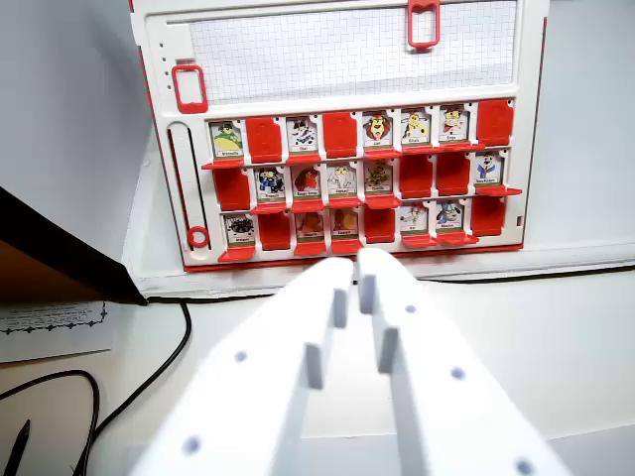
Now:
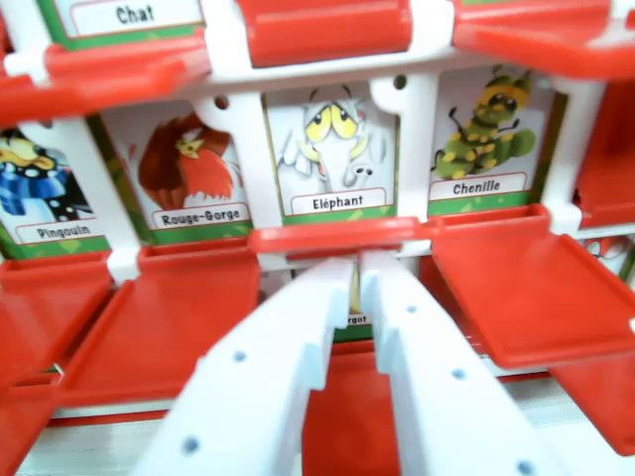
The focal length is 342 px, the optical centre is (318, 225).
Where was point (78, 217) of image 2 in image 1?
[277, 192]
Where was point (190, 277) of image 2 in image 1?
[306, 204]
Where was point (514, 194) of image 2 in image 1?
[387, 191]
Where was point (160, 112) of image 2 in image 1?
[303, 167]
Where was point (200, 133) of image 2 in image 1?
[311, 171]
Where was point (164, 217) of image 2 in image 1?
[298, 193]
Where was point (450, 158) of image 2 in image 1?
[370, 180]
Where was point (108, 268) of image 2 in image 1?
[286, 202]
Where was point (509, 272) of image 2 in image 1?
[379, 201]
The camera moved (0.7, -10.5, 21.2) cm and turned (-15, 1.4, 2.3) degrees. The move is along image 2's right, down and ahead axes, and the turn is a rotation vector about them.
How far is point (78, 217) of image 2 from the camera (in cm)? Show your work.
Same point in image 1: (277, 192)
Lens distortion: small
Corrected for the turn = (277, 192) rotated by (15, -1.4, -2.3) degrees = (262, 99)
Shift in x = 262 - 78 = 184 px
Pixels from centre = 262 - 318 = -56 px
Depth = (focal length * move right - pixels from centre * move ahead) / shift = (342 * 0.7 - (-56) * 21.2) / 184 = (239.4 - (-1187.2)) / 184 = 1426.6 / 184 = 7.8 cm
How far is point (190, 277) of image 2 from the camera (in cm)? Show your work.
Same point in image 1: (306, 204)
Lens distortion: small
Corrected for the turn = (306, 204) rotated by (15, -1.4, -2.3) degrees = (294, 111)
Shift in y = 111 - 277 = -166 px
Pixels from centre = 111 - 225 = -114 px
Depth = (focal length * move down - pixels from centre * move ahead) / shift = (342 * (-10.5) - (-114) * 21.2) / (-166) = (-3591 - (-2416.8)) / (-166) = -1174.2 / (-166) = 7.1 cm
